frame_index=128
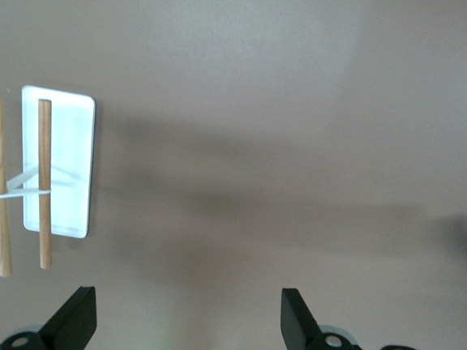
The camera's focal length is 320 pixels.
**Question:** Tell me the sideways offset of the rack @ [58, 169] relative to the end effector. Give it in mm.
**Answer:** left: 231 millimetres

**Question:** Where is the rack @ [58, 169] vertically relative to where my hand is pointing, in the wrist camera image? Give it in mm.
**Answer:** up: 44 millimetres

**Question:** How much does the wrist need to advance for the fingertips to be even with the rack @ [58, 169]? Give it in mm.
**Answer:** roughly 336 millimetres

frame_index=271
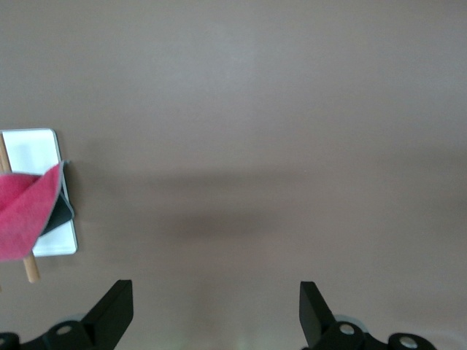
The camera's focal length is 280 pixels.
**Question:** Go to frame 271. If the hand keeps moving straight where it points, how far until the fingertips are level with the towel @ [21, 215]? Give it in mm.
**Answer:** roughly 263 millimetres

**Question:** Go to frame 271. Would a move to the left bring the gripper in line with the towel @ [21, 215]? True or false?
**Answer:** true

